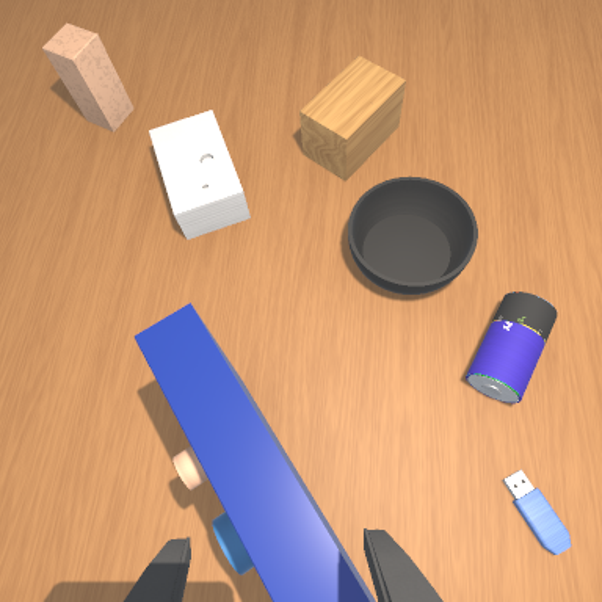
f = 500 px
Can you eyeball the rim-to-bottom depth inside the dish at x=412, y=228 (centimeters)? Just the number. 2.9
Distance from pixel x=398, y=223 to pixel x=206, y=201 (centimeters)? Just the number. 14.0
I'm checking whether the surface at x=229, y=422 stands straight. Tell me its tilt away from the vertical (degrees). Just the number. 90
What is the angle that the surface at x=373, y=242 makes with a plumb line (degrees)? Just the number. 89
